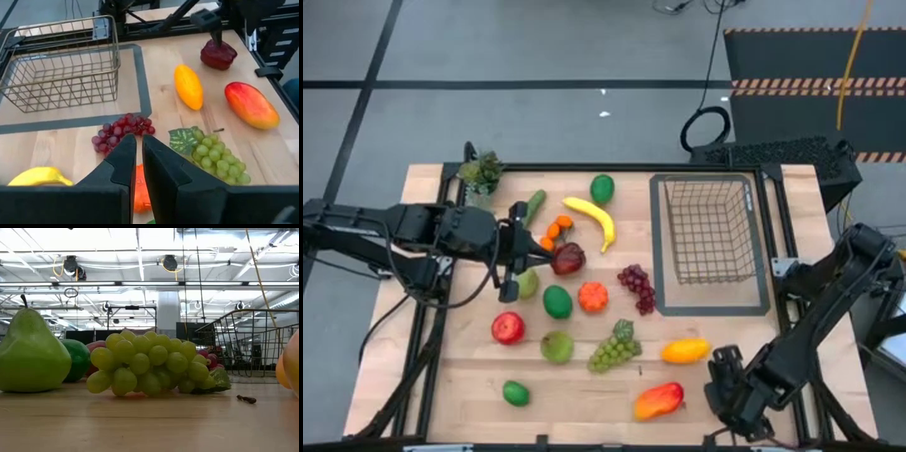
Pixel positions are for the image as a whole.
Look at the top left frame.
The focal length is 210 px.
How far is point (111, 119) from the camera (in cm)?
48.4
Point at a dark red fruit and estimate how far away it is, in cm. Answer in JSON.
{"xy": [218, 54], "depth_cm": 51.6}
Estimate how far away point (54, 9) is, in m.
2.703
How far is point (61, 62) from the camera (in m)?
0.632
